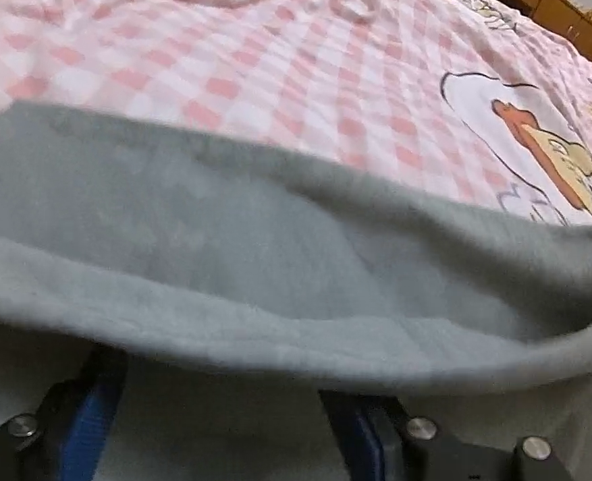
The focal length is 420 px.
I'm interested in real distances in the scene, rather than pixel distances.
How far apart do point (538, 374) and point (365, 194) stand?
8.2 centimetres

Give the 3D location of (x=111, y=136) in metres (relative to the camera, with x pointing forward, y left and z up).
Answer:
(0.125, 0.061, 0.035)

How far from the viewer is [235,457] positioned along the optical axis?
0.367 feet

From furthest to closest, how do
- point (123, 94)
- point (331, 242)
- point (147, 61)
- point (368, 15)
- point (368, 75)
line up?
1. point (368, 15)
2. point (368, 75)
3. point (147, 61)
4. point (123, 94)
5. point (331, 242)

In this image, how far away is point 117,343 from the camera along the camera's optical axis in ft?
0.275

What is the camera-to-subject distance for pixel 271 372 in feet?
0.291

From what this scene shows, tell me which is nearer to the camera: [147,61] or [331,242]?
[331,242]

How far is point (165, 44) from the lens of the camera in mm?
209

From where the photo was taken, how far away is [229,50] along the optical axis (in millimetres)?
246

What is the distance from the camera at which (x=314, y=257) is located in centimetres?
12.7

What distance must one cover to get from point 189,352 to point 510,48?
24.43 inches

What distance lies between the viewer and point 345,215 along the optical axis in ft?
0.446

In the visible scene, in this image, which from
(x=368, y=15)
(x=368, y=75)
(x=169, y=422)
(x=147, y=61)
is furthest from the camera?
(x=368, y=15)

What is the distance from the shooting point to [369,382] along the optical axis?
92mm

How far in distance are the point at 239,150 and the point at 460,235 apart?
0.082 m

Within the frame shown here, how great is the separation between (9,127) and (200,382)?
4.31 inches

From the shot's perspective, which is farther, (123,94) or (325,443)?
(123,94)

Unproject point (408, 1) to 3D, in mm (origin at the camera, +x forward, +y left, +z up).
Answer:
(437, -151, 289)

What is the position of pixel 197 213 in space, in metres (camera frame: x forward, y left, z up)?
(0.121, 0.029, 0.008)

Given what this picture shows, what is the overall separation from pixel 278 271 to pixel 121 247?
0.149 ft

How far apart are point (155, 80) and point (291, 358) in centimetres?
14.1

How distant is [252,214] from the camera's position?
0.127 m

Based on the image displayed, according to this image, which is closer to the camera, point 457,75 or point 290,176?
point 290,176
